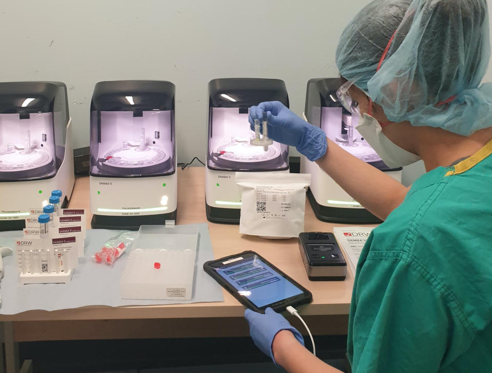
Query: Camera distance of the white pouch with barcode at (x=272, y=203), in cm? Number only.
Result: 156.1
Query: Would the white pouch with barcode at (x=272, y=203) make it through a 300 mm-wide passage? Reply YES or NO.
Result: YES
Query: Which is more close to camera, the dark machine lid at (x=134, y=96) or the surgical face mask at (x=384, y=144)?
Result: surgical face mask
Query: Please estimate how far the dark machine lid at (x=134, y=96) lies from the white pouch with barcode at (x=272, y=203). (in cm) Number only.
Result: 38.0
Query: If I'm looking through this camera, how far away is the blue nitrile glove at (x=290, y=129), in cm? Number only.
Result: 149.2
